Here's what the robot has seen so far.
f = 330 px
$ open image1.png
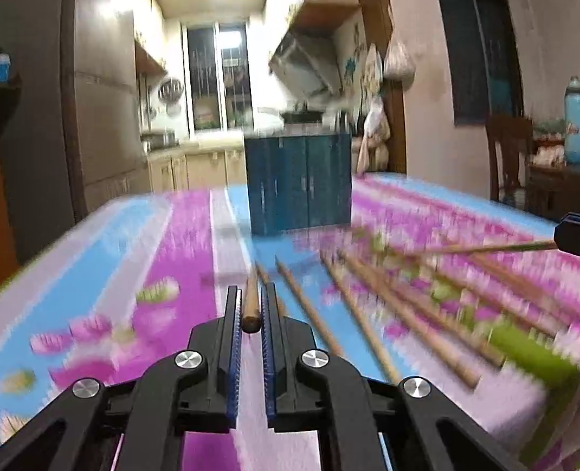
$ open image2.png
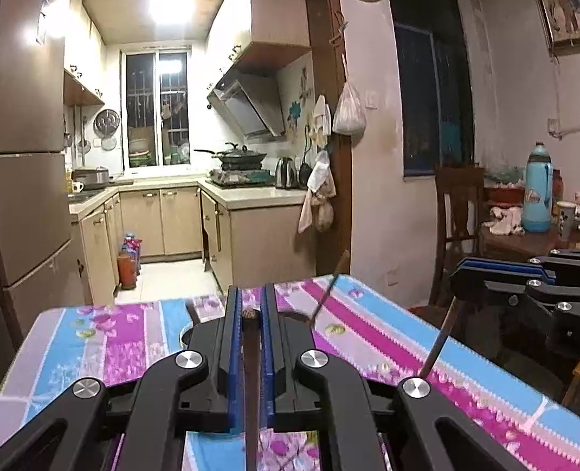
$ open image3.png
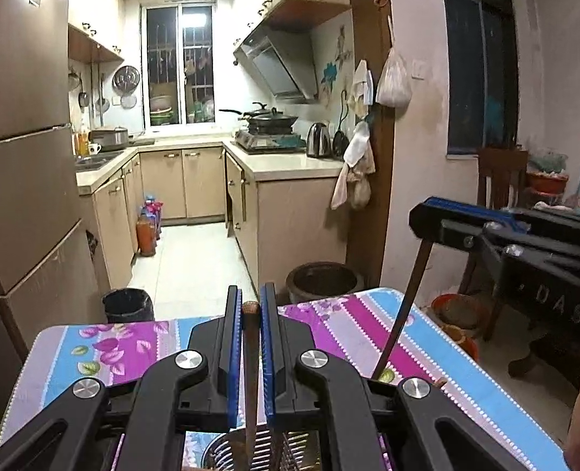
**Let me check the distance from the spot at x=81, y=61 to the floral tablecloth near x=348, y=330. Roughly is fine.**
The distance is about 121 inches.

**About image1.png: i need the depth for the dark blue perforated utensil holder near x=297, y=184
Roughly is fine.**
17 inches.

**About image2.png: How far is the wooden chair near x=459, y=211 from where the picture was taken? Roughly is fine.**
The wooden chair near x=459, y=211 sits about 76 inches away.

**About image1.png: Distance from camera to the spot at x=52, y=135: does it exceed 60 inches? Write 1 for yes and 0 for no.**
0

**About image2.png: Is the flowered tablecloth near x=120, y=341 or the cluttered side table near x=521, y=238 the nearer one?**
It's the flowered tablecloth.

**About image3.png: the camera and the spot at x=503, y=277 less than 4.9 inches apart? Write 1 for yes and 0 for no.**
1

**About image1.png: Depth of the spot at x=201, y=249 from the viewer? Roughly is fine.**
Roughly 16 inches from the viewpoint.

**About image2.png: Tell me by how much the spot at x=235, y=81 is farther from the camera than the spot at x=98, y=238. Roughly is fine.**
Something like 14 inches.

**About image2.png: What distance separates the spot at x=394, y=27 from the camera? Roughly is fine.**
65 inches, roughly.

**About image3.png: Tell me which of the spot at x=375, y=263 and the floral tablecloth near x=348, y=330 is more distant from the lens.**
My answer is the spot at x=375, y=263.

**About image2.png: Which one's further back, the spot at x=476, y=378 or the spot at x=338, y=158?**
The more distant is the spot at x=338, y=158.

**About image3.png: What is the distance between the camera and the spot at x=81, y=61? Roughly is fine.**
Roughly 89 inches from the viewpoint.

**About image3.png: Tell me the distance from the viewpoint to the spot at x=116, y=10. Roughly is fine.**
I'd estimate 85 inches.

